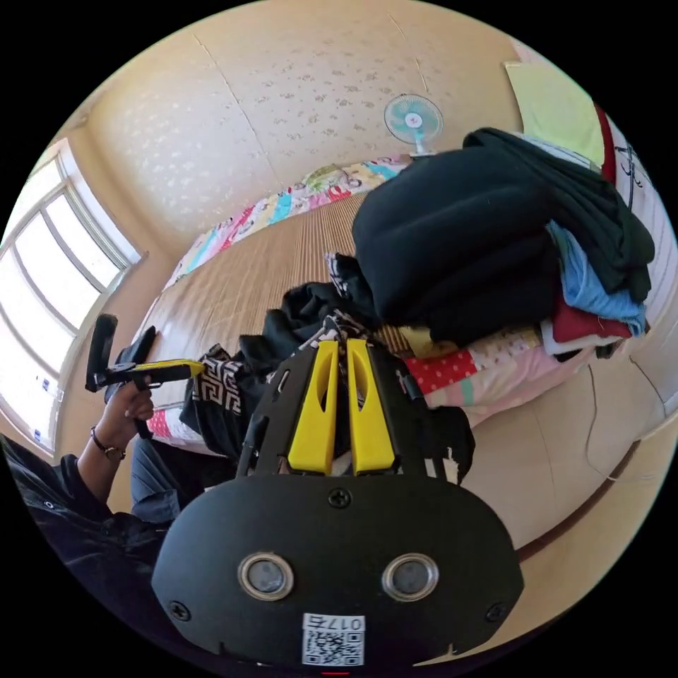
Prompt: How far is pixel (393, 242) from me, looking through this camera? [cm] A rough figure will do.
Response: 18 centimetres

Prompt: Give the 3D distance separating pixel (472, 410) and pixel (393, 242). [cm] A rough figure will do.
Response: 30 centimetres

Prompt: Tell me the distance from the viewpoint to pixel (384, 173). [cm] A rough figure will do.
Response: 93 centimetres

